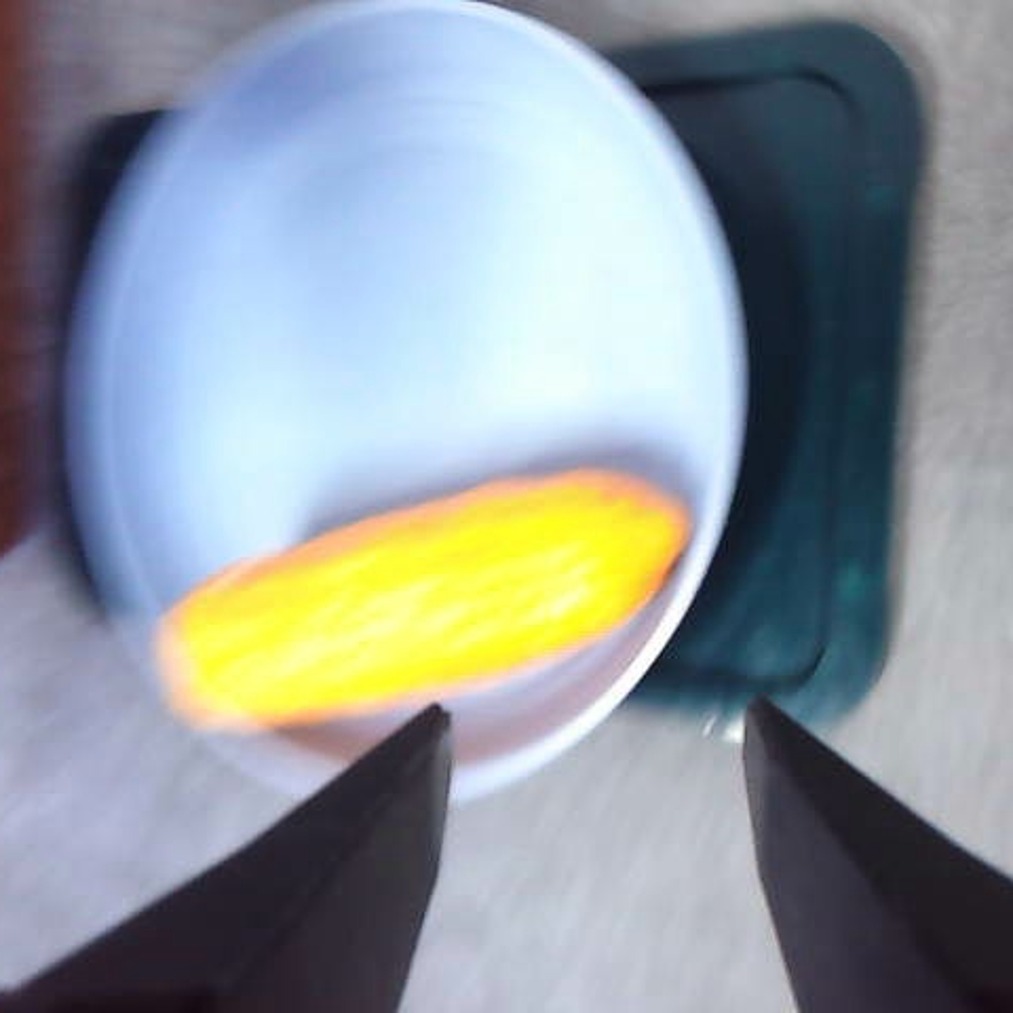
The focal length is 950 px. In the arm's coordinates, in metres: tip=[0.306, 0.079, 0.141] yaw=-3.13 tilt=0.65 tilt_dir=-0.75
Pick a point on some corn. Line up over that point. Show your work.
Corn: pixel (416, 602)
Where the gripper would land: (824, 658)
Offset right in the image ≈ -0.081 m
Offset up in the image ≈ 0.012 m
Image right, in the arm's axes = (cos(yaw), sin(yaw)) = (cos(-3.13), sin(-3.13)) = (-1.000, -0.012)
Image up, in the arm's axes = (-sin(yaw), cos(yaw)) = (0.012, -1.000)
Move = offset right · image right + offset up · image up = -0.081 · (-1.000, -0.012) + 0.012 · (0.012, -1.000) = (0.081, -0.011) m
Goal = tip + move = (0.306, 0.079) + (0.081, -0.011) = (0.387, 0.068) m
Length of the move = √(0.081² + (-0.011)²) = 0.082 m
Already lined up (within 0.02 m)? 0.082 ≥ 0.02, so no
